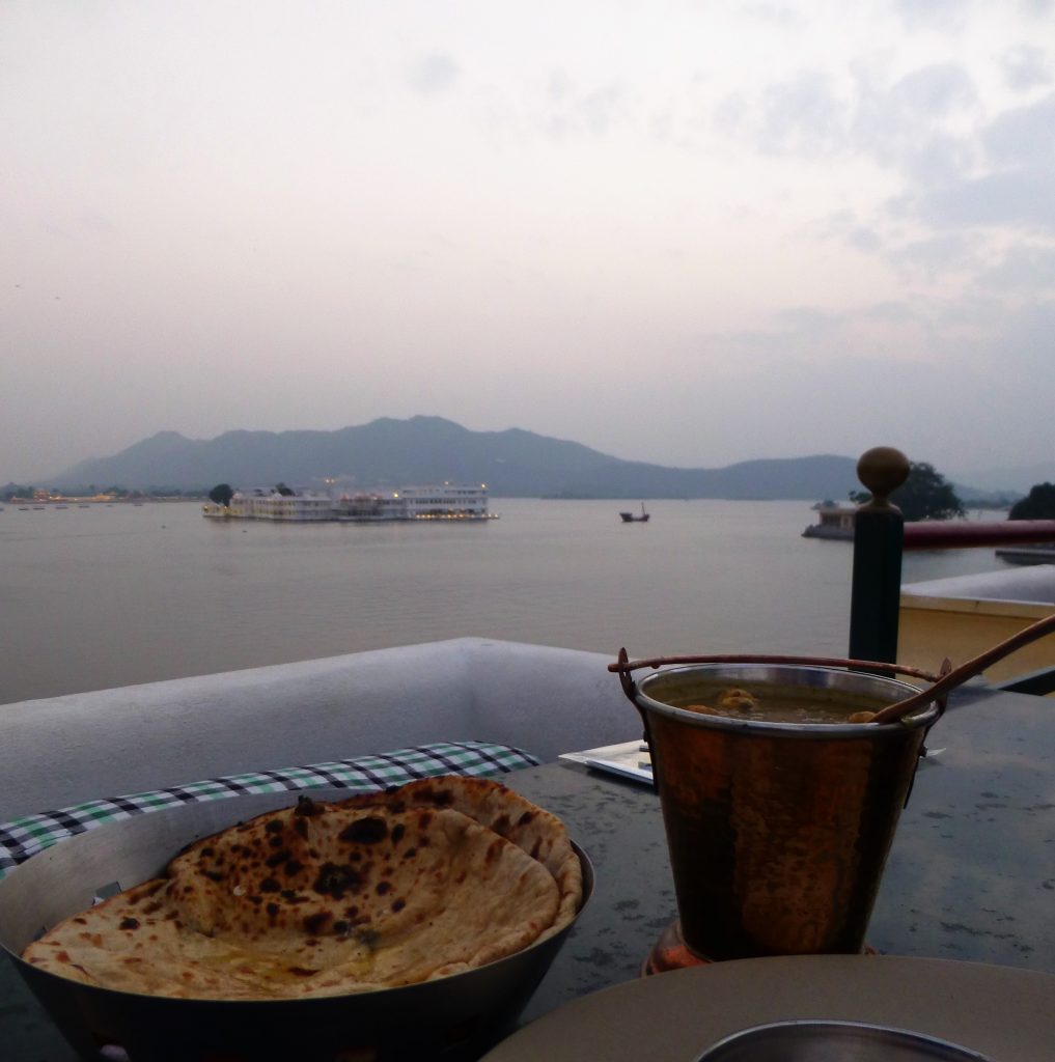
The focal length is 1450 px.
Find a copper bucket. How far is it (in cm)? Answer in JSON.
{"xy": [777, 803], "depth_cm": 53.2}
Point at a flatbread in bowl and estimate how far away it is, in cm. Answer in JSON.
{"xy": [333, 899], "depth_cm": 59.9}
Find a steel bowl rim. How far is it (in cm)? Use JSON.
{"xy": [780, 726], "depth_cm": 52.1}
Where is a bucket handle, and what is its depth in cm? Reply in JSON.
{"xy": [843, 663], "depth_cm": 60.6}
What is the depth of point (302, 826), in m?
0.629
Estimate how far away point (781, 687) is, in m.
0.601
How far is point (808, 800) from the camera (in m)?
0.530
